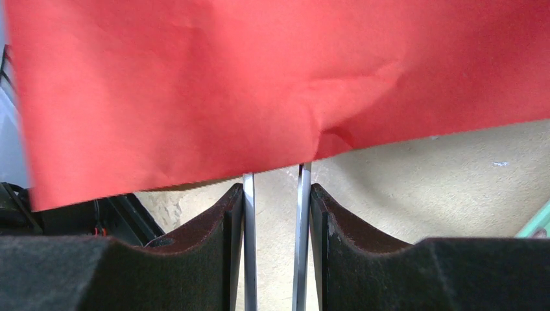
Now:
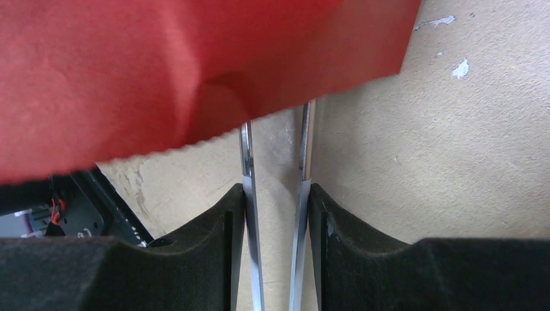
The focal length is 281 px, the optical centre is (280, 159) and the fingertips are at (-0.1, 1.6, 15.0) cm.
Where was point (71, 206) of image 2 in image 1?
[113, 233]
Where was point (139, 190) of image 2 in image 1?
[177, 220]
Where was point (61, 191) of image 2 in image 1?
[104, 221]
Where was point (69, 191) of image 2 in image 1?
[111, 221]
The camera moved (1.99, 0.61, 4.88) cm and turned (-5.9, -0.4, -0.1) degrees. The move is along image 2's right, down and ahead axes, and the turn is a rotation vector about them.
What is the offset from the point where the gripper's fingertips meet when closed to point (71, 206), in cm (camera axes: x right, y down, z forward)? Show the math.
In image 1: (113, 233)
Lens distortion: small
Corrected for the turn = (113, 233) rotated by (5.9, 0.4, 0.1) degrees = (119, 202)
Parallax in x = 119 − 71 = 48 px
Pixels from centre = 119 − 280 = -161 px
Depth = (focal length × move right − pixels from centre × move ahead) ÷ parallax = (281 × 1.99 − (-161) × 4.88) ÷ 48 = (559.19 − (-785.68)) ÷ 48 = 1344.87 ÷ 48 = 28.0 cm
Right of the camera ≈ -21.1 cm
Down from the camera ≈ 4.8 cm
From the fingertips = (right, down, depth) − fingertips = (-21.1, 4.8, 28.0) − (-0.1, 1.6, 15.0) = (-21.0, 3.2, 13.0) cm
Between the fingers? no
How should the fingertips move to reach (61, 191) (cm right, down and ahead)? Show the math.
In image 1: (104, 221)
Lens distortion: small
Corrected for the turn = (104, 221) rotated by (5.9, 0.4, 0.1) degrees = (110, 191)
Parallax in x = 110 − 61 = 49 px
Pixels from centre = 110 − 280 = -170 px
Depth = (focal length × move right − pixels from centre × move ahead) ÷ parallax = (281 × 1.99 − (-170) × 4.88) ÷ 49 = (559.19 − (-829.6)) ÷ 49 = 1388.79 ÷ 49 = 28.3 cm
Right of the camera ≈ -22.4 cm
Down from the camera ≈ 3.3 cm
From the fingertips = (right, down, depth) − fingertips = (-22.4, 3.3, 28.3) − (-0.1, 1.6, 15.0) = (-22.3, 1.7, 13.3) cm
Between the fingers? no
